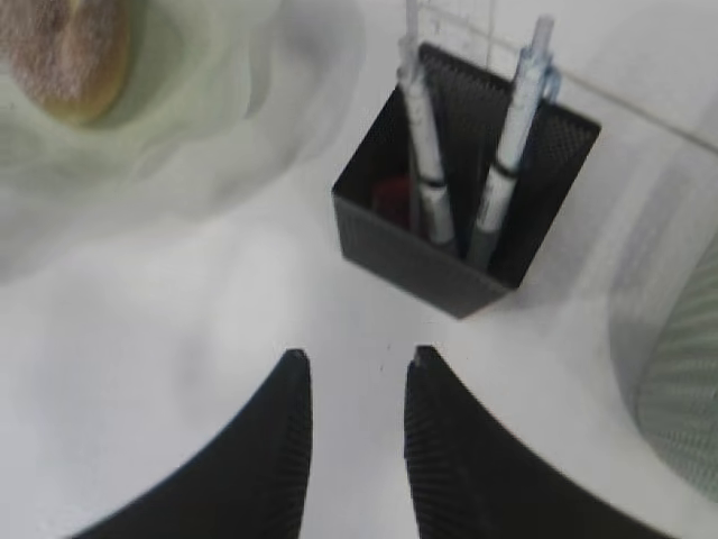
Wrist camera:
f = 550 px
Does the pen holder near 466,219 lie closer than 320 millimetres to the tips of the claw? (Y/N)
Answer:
Y
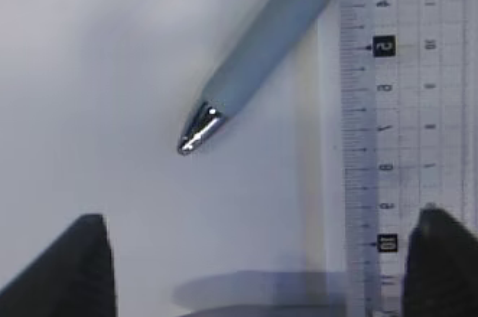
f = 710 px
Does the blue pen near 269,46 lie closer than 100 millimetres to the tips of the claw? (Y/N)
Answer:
Y
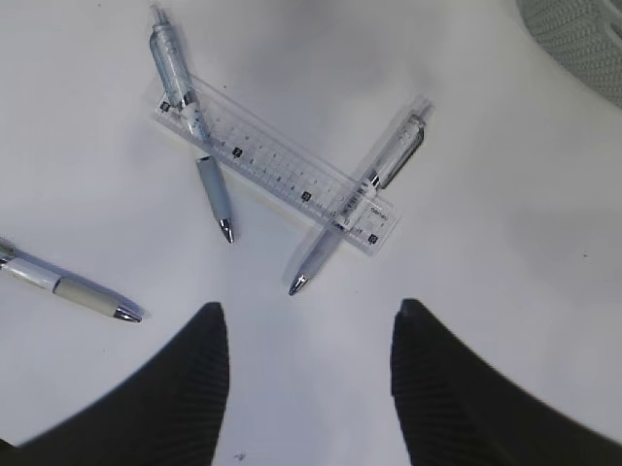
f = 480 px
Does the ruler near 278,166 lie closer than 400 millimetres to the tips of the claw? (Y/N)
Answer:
Y
